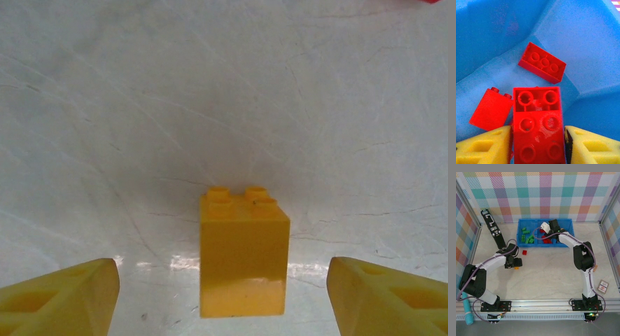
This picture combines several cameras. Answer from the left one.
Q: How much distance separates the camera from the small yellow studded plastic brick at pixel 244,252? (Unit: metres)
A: About 0.095 m
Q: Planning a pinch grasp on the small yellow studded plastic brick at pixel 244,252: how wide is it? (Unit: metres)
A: About 0.031 m
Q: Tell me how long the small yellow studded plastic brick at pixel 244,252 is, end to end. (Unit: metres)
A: About 0.049 m
